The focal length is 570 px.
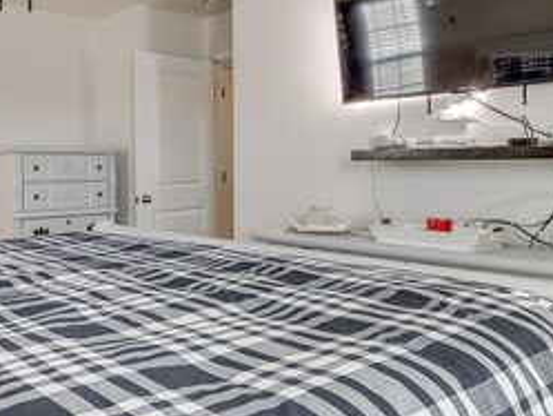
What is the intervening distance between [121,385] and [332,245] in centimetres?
200

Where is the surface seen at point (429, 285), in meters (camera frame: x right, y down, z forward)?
(0.35, 0.18, 1.51)

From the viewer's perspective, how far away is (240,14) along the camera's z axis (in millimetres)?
3631

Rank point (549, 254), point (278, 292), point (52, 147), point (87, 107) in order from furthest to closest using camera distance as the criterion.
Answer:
point (87, 107)
point (52, 147)
point (549, 254)
point (278, 292)

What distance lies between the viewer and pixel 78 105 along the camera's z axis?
178 inches

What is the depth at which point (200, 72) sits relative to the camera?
181 inches

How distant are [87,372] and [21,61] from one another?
3.95 m

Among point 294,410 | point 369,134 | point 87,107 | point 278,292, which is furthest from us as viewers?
point 87,107

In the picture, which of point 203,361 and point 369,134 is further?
point 369,134

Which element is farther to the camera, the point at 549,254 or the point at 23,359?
the point at 549,254

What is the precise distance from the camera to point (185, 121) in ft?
14.6

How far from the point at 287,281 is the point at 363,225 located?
1.73 meters

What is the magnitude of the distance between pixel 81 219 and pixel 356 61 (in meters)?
2.30

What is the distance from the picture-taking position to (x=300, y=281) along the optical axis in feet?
5.05

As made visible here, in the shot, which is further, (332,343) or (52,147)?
(52,147)

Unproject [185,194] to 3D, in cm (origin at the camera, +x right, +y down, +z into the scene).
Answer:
(-77, -11, 452)

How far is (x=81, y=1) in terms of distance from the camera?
4017 millimetres

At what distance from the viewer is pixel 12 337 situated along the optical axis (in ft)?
3.32

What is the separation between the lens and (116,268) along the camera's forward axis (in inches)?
65.8

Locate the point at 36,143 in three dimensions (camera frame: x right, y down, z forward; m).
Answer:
(-1.93, -0.51, 4.20)

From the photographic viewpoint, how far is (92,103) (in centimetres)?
457

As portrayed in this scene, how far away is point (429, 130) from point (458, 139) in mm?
215

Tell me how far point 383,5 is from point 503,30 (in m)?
0.58
